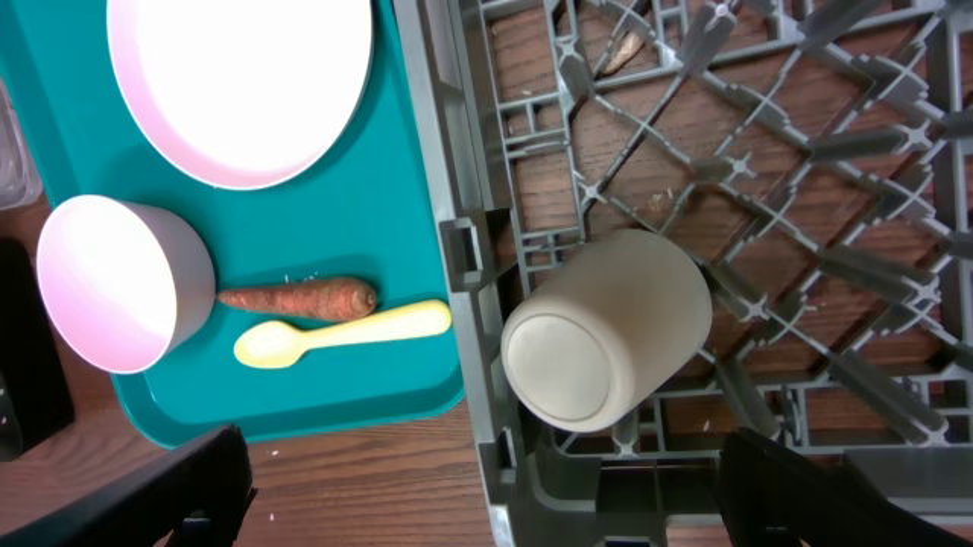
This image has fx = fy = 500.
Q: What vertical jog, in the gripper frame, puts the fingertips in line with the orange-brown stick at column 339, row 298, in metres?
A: The up/down move of the end effector in its own frame that lines it up with the orange-brown stick at column 339, row 298 is 0.069 metres down.
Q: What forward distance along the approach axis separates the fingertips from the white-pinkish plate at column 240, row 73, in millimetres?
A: Approx. 266 millimetres.
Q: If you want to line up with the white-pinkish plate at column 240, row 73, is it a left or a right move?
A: The answer is left.
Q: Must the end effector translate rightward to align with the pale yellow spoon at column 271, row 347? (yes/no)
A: No.
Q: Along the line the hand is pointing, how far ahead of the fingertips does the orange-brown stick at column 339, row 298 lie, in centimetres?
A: Looks like 19.4 centimetres.
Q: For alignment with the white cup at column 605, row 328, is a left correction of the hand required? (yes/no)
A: No.
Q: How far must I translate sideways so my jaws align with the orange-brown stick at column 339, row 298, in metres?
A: Roughly 0.088 metres left for the orange-brown stick at column 339, row 298.
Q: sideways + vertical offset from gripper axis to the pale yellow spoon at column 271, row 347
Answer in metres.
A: The sideways and vertical offset from the gripper's axis to the pale yellow spoon at column 271, row 347 is 0.145 metres left and 0.115 metres down.
